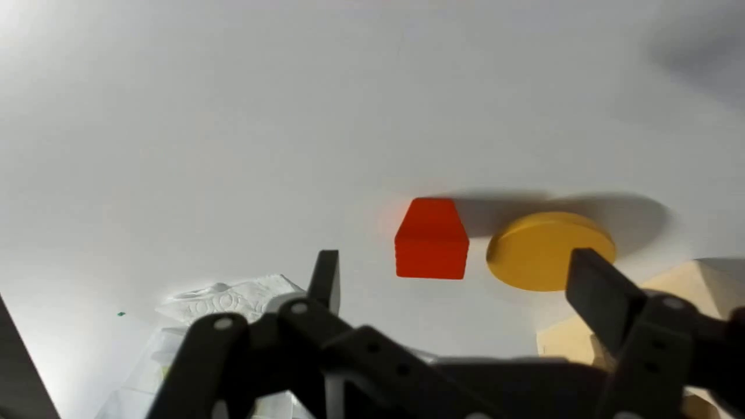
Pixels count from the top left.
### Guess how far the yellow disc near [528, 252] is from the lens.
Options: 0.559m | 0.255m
0.255m

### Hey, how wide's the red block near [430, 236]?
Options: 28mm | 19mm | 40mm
40mm

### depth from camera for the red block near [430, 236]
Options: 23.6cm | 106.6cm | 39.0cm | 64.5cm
23.6cm

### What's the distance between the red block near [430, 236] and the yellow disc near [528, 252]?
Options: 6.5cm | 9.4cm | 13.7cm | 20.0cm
6.5cm

